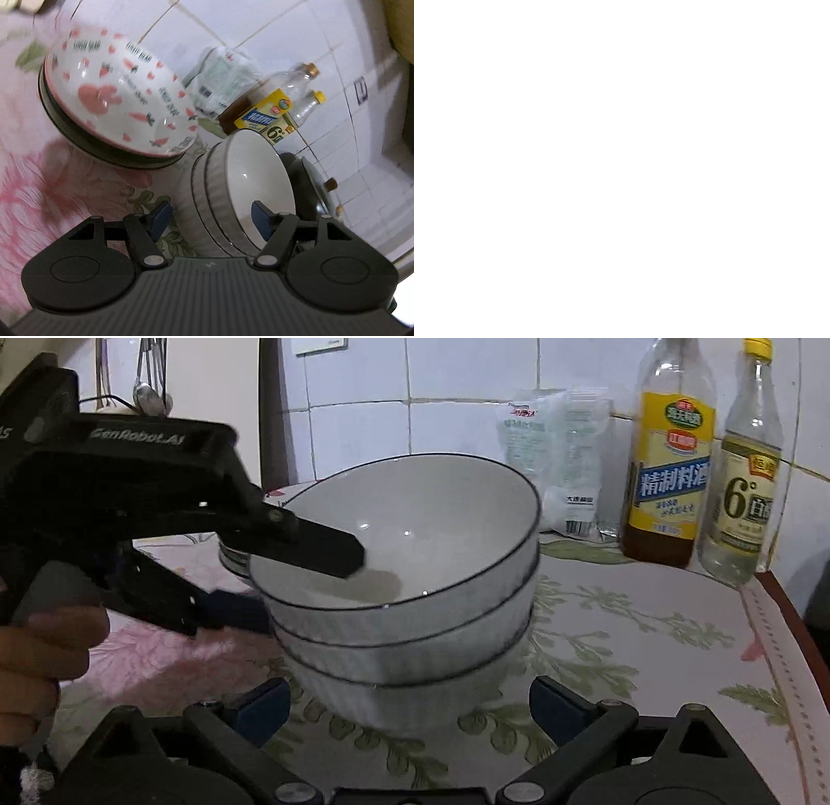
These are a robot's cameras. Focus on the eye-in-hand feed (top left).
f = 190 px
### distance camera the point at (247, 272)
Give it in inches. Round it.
2

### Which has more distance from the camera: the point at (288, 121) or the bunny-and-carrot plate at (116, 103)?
point at (288, 121)

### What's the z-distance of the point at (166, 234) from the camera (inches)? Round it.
7

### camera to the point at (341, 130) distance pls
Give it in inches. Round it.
23

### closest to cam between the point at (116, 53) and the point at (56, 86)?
point at (56, 86)

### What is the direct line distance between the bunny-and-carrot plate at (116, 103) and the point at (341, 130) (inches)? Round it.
28

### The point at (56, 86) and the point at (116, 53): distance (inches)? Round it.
5

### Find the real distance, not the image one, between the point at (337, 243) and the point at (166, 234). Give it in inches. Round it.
6

